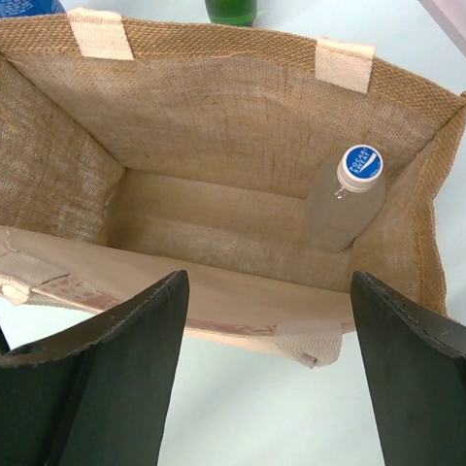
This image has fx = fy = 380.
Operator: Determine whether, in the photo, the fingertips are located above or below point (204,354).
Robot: above
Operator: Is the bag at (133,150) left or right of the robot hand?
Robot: left
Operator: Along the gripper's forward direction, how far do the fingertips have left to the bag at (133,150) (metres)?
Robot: 0.269 m
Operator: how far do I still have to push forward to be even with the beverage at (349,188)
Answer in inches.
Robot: 5.0 in
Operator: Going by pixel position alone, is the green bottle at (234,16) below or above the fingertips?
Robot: above
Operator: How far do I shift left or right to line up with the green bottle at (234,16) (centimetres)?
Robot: left: 4.7 cm
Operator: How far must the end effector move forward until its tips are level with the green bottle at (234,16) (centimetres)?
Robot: 44.1 cm
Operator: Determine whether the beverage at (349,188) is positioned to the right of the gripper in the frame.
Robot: yes
